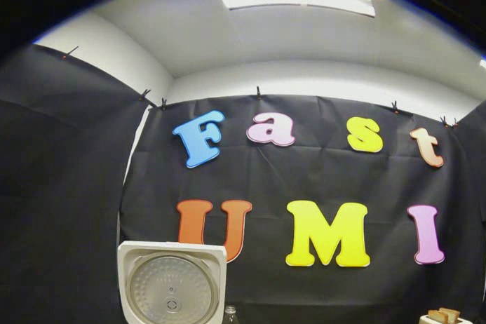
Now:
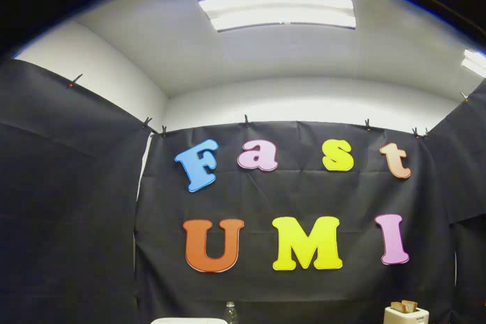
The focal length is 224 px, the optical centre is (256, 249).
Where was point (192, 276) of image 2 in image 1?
hidden
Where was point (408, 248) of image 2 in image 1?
[443, 246]
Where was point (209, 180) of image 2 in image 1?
[211, 155]
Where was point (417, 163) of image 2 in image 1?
[449, 152]
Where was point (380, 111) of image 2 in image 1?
[405, 97]
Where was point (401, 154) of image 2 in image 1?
[432, 141]
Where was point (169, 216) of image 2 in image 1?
[161, 195]
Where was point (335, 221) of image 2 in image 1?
[362, 209]
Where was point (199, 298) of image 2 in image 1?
hidden
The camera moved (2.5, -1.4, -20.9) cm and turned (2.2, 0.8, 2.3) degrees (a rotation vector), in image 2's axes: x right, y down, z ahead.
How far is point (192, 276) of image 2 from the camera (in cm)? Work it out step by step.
In image 1: hidden, so can't triangulate
Depth ≈ 106.4 cm
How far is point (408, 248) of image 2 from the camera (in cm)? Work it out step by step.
In image 1: (443, 246)
Lens distortion: too large to triangulate
Depth ≈ 92.9 cm
